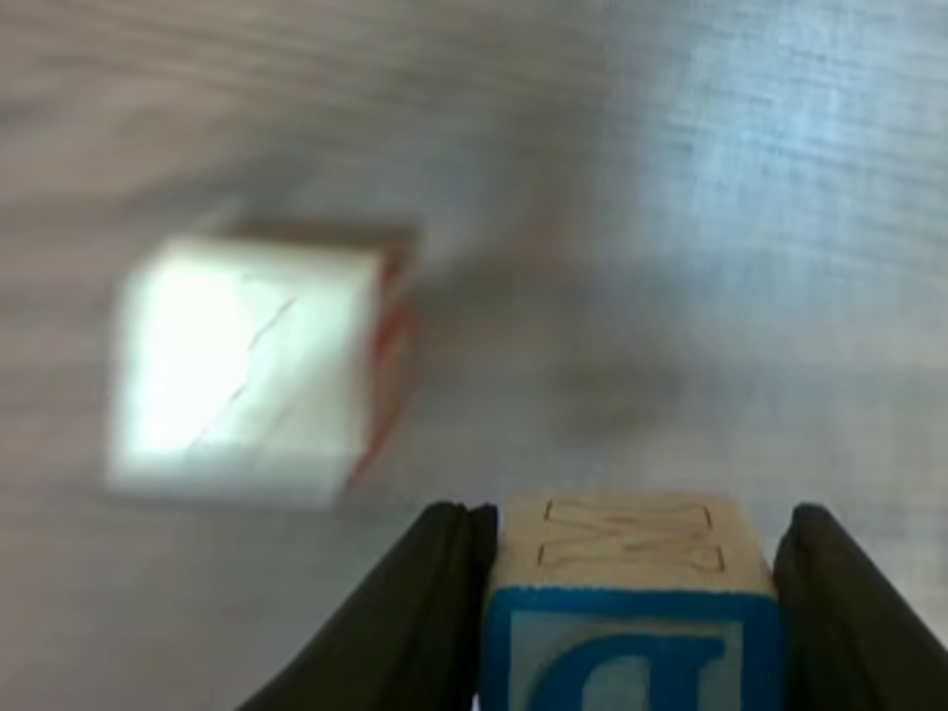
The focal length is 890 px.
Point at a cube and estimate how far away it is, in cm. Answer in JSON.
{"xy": [632, 619], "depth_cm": 7.4}
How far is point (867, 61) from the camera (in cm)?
14.8
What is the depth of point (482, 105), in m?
0.147
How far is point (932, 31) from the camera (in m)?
0.148
